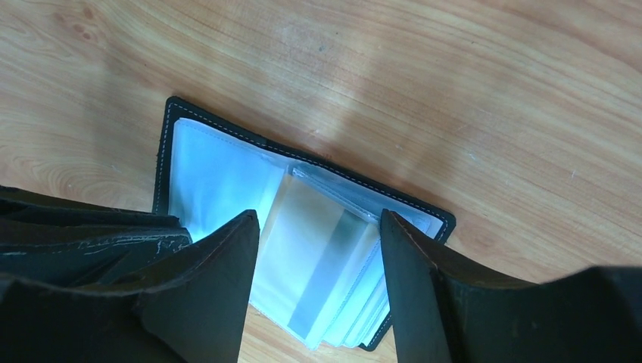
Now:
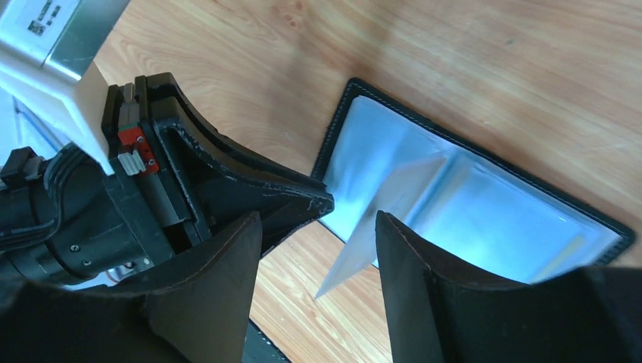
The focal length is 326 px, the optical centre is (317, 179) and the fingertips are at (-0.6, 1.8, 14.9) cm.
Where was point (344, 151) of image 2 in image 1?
[183, 179]
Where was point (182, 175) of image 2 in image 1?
out of view
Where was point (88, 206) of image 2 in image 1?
out of view
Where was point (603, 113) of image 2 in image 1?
[412, 113]
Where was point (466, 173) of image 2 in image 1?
[307, 186]
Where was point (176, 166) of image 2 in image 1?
out of view
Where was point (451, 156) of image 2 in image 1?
[289, 170]
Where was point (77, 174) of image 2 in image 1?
out of view
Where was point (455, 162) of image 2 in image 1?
[294, 176]
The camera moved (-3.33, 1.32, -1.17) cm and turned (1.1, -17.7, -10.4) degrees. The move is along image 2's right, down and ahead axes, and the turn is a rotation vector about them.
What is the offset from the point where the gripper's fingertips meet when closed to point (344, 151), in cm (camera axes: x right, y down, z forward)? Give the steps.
Match in image 1: (183, 179)
Lens distortion: small
Corrected for the turn = (183, 179) rotated by (-1.1, 17.7, 10.4) degrees = (291, 171)
Disparity in x = 291 - 344 = -53 px
Pixels from centre = 291 - 317 = -26 px
Depth = (focal length · move right - pixels from centre · move ahead) / disparity = (326 · (-3.33) - (-26) · (-1.17)) / (-53) = (-1085.58 - 30.42) / (-53) = -1116 / (-53) = 21.1 cm
Right of the camera = (x - centre x) · depth / focal length = (344 - 317) · 21.1 / 326 = 1.7 cm
Down from the camera = (y - centre y) · depth / focal length = (151 - 179) · 21.1 / 326 = -1.8 cm
Offset = (right, down, depth) - fingertips = (1.7, -1.8, 21.1) - (-0.6, 1.8, 14.9) = (2.3, -3.6, 6.2) cm
If I closed now, would that point be between the fingertips? no
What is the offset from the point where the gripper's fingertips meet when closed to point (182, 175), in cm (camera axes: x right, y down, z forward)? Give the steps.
Match in image 1: out of view, so can't triangulate
Estimated depth ≈ 13.4 cm
Right of the camera = (x - centre x) · depth / focal length = (182 - 317) · 13.4 / 326 = -5.5 cm
Down from the camera = (y - centre y) · depth / focal length = (175 - 179) · 13.4 / 326 = -0.2 cm
Offset = (right, down, depth) - fingertips = (-5.5, -0.2, 13.4) - (-0.6, 1.8, 14.9) = (-4.9, -2.0, -1.5) cm
If I closed now, would that point be between the fingertips? no
